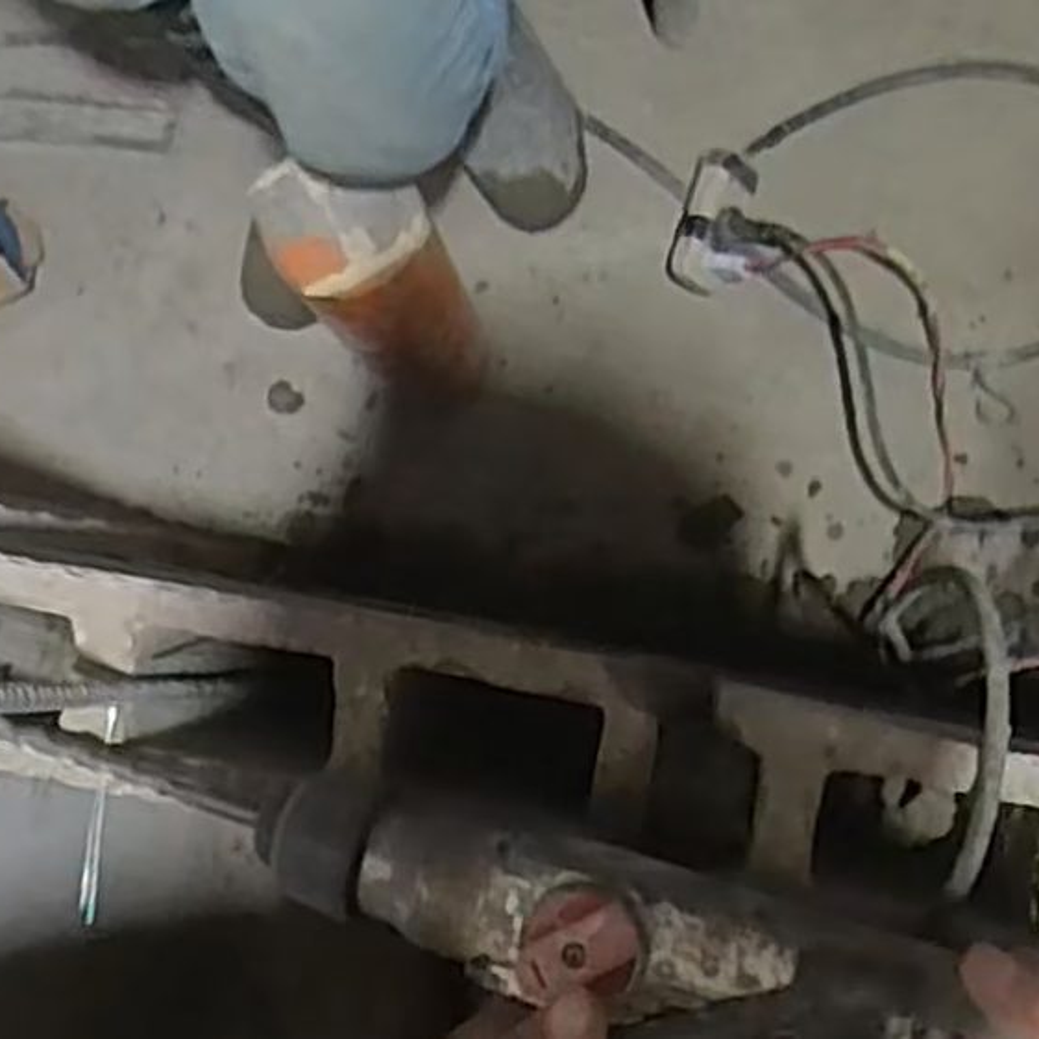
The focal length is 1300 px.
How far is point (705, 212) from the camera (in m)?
1.13
